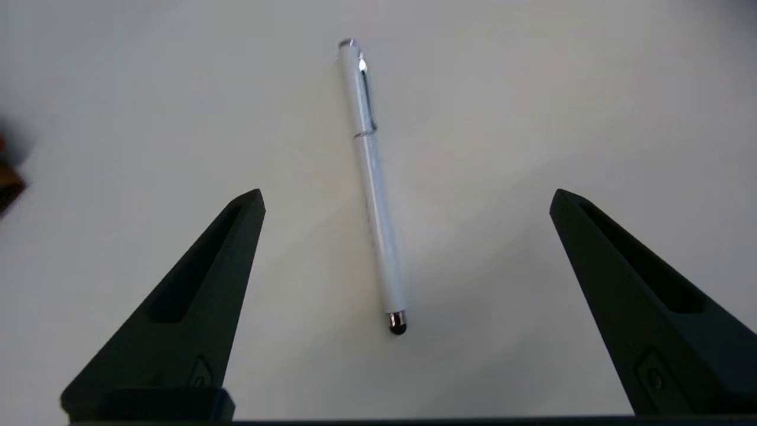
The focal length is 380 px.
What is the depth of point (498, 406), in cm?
17.3
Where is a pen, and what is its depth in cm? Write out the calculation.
Pixel: (372, 178)
Edges: (348, 38), (401, 334)
Apparent size = sqrt((401 - 348)**2 + (334 - 38)**2) = 301 px
Actual size ~ 14.6 cm
Depth = focal length * actual size / apparent size = 380 * 14.6 / 301 = 18.4 cm
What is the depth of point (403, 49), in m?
0.189
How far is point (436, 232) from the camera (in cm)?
18.1
